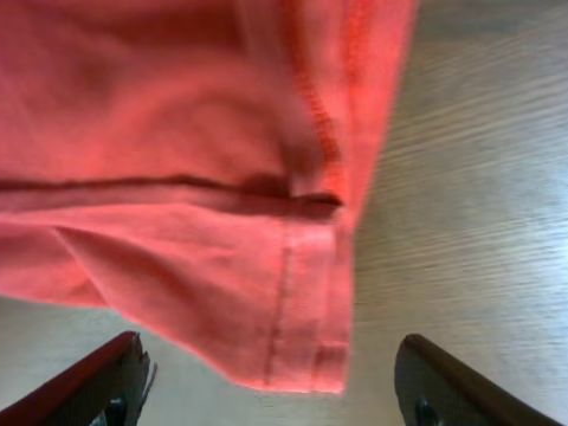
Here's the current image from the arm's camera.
Using depth, how far is the spot at pixel x=227, y=18 from the spot at pixel x=154, y=147?

6.2 cm

how much farther is the spot at pixel x=47, y=344 compared to the spot at pixel x=53, y=165

8.4 cm

Please give distance of the spot at pixel x=481, y=288 from the spot at pixel x=47, y=344.

27.6 cm

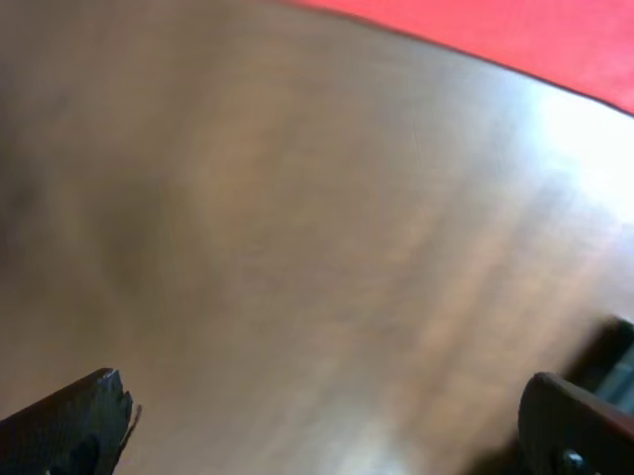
Using depth, how far is the spot at pixel x=107, y=330 from the spot at pixel x=449, y=421?

21.3 cm

Please give distance of the spot at pixel x=633, y=78 from the spot at pixel x=620, y=238.

8.2 cm

